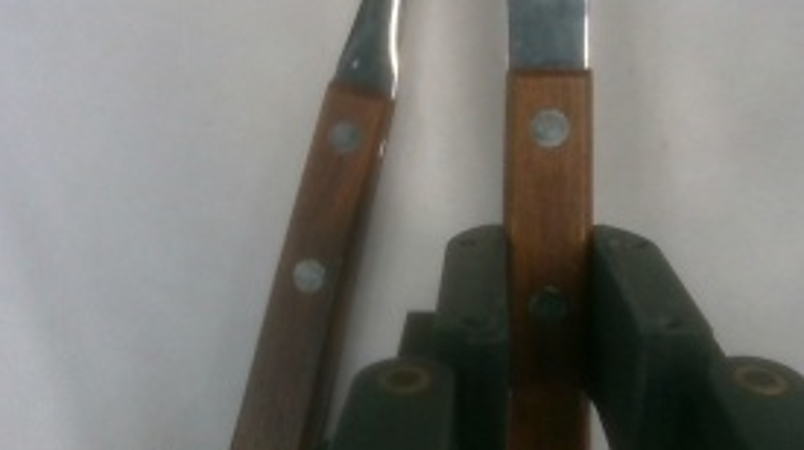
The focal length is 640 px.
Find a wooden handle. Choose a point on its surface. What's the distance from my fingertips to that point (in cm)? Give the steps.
Where the fingertips would meet: pixel (540, 271), depth ≈ 11.2 cm
Wooden handle: pixel (287, 398), depth ≈ 12.5 cm
Forward = object depth − fingertip depth = 12.5 − 11.2 = 1.3 cm
Right of the fingertips ≈ -4.9 cm
Down from the fingertips ≈ 2.6 cm
Straight-line distance = √(forward² + right² + down²) = √(1.3² + (-4.9)² + 2.6²) = 5.7 cm
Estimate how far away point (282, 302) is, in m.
0.13
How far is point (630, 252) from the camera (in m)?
0.09
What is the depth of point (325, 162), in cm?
12.5
